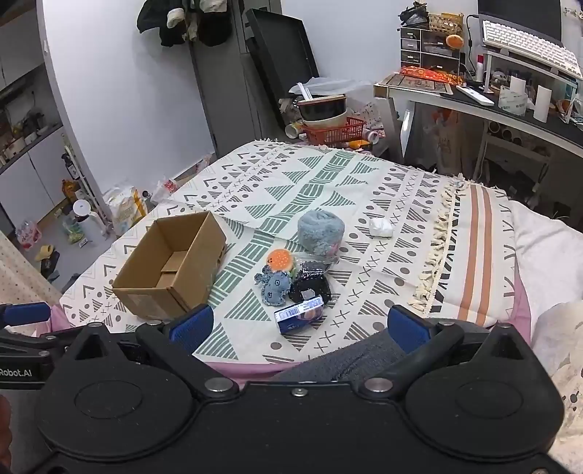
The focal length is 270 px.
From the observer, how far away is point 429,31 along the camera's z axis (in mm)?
640

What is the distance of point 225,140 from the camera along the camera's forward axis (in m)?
1.805

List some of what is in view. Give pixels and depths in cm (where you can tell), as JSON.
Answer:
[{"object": "packet", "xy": [298, 313], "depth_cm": 36.7}, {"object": "box", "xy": [171, 269]}]

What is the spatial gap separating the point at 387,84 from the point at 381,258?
0.482 m

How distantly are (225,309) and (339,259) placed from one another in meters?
0.214

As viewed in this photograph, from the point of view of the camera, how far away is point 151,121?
1388mm

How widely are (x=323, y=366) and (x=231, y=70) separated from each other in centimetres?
166.1

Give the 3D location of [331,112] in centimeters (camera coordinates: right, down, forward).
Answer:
(10.1, -40.0, 78.7)

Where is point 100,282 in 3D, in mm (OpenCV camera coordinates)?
(-492, 106, 536)

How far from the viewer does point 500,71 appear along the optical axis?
56.0 cm

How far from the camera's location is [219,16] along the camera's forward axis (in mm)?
1034

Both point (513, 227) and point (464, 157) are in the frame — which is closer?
point (513, 227)

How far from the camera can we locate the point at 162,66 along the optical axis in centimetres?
127.6

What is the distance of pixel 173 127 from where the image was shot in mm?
1538

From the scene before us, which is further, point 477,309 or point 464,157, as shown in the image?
point 464,157

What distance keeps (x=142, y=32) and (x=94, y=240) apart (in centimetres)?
126.2

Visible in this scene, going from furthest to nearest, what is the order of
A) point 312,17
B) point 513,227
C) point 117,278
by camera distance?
point 312,17 > point 513,227 > point 117,278

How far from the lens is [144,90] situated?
125.2 centimetres
